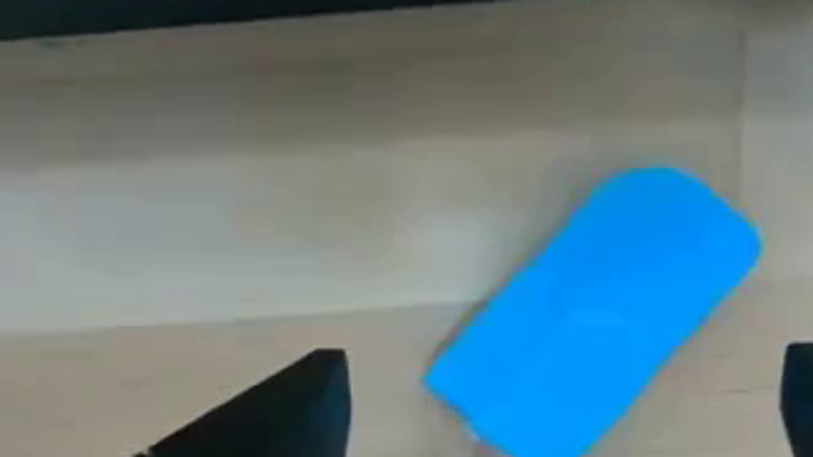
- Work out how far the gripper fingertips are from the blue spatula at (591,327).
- 3.9 cm from the fingertips.
